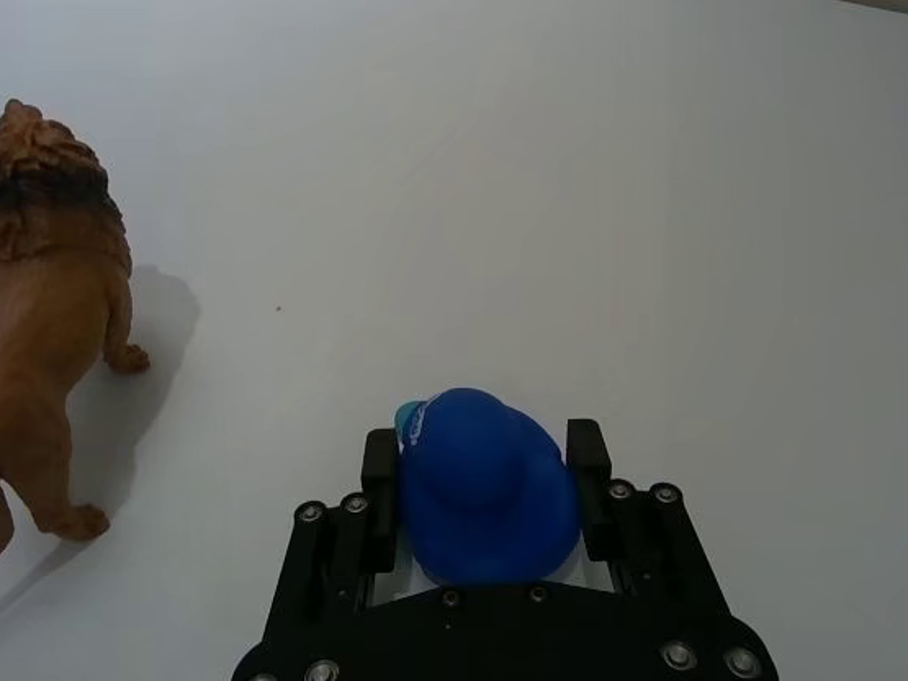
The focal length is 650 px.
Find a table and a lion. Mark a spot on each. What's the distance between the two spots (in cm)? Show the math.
Table: pixel (632, 139), depth ≈ 27.7 cm
Lion: pixel (28, 305), depth ≈ 14.3 cm
Difference across the image ≈ 18.3 cm
Depth difference = 27.7 - 14.3 = 13.4 cm
Distance = sqrt(difference across the image^2 + depth difference^2) = sqrt(18.3^2 + 13.4^2) = 22.7 cm
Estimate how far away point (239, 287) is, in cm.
21.2
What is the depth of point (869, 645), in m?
0.16
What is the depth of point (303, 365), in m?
0.20
